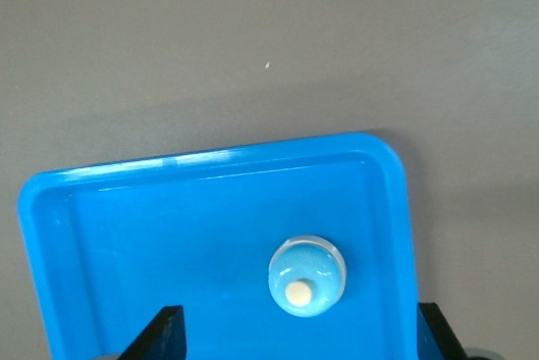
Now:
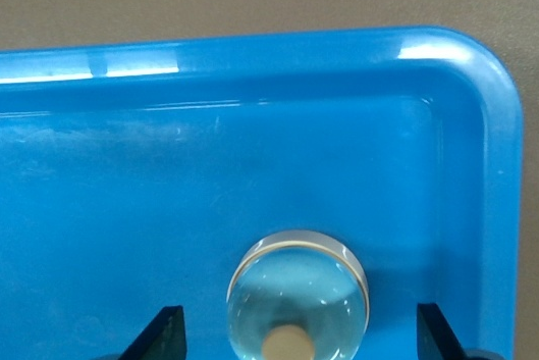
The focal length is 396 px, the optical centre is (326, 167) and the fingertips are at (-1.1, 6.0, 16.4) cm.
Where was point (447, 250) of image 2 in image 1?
[379, 241]
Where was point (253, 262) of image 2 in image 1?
[282, 252]
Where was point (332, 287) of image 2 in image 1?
[324, 263]
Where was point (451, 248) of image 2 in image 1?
[380, 240]
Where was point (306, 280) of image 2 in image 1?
[309, 260]
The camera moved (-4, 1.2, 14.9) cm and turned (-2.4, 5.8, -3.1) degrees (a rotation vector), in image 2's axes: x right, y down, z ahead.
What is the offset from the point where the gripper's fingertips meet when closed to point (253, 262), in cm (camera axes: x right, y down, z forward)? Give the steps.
In image 1: (282, 252)
Lens distortion: small
Corrected for the turn = (282, 252) rotated by (2.4, -5.8, 3.1) degrees = (237, 232)
Parallax in y = 232 - 262 = -30 px
Pixels from centre = 232 - 167 = 65 px
Depth = (focal length * move down - pixels from centre * move ahead) / parallax = (396 * 1.2 - 65 * 14.9) / (-30) = (475.2 - 968.5) / (-30) = -493.3 / (-30) = 16.4 cm
Right of the camera = (x - centre x) * depth / focal length = (253 - 326) * 16.4 / 396 = -3.0 cm
Down from the camera = (y - centre y) * depth / focal length = (262 - 167) * 16.4 / 396 = 3.9 cm
Offset = (right, down, depth) - fingertips = (-3.0, 3.9, 16.4) - (-1.1, 6.0, 16.4) = (-1.9, -2.1, 0.0) cm
Between the fingers? no
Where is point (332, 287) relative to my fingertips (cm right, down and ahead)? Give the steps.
In image 1: (324, 263)
Lens distortion: small
Corrected for the turn = (324, 263) rotated by (2.4, -5.8, 3.1) degrees = (279, 245)
Parallax in x = 279 - 332 = -53 px
Pixels from centre = 279 - 326 = -47 px
Depth = (focal length * move right - pixels from centre * move ahead) / parallax = (396 * (-4) - (-47) * 14.9) / (-53) = (-1584 - (-700.3)) / (-53) = -883.7 / (-53) = 16.7 cm
Right of the camera = (x - centre x) * depth / focal length = (332 - 326) * 16.7 / 396 = 0.3 cm
Down from the camera = (y - centre y) * depth / focal length = (287 - 167) * 16.7 / 396 = 5.1 cm
Offset = (right, down, depth) - fingertips = (0.3, 5.1, 16.7) - (-1.1, 6.0, 16.4) = (1.4, -0.9, 0.3) cm
Between the fingers? yes
